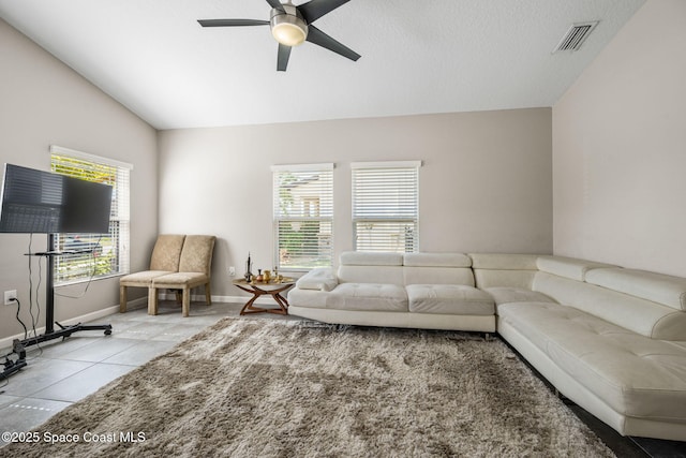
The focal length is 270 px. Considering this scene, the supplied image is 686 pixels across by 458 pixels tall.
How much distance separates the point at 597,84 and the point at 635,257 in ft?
6.02

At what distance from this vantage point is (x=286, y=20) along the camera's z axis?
190 cm

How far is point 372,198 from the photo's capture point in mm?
3998

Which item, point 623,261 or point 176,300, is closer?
point 623,261

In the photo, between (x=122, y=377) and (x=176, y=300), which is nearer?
(x=122, y=377)

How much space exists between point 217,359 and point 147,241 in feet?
9.62

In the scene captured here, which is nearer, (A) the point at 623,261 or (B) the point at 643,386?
(B) the point at 643,386

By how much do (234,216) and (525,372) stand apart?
4.10 meters

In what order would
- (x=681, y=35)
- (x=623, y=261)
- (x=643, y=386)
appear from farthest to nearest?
(x=623, y=261) → (x=681, y=35) → (x=643, y=386)

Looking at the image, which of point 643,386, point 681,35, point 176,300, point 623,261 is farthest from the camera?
point 176,300

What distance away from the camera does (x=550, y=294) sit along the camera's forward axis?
9.16ft

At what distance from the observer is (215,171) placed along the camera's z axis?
4.30m

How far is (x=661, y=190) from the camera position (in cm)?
214

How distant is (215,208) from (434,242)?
11.3ft

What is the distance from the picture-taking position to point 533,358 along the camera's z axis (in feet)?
6.80

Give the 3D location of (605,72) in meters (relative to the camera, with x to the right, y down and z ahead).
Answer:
(2.66, -1.59, 2.70)

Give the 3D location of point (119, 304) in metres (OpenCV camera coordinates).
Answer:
(-3.21, 1.08, 3.81)

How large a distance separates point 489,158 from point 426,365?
294 centimetres

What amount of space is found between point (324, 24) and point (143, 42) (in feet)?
6.46

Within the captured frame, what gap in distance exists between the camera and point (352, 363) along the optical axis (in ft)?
7.57

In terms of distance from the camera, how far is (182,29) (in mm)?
2666

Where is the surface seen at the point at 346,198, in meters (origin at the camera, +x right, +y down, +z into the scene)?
(0.06, -0.46, 4.03)

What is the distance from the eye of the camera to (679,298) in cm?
169
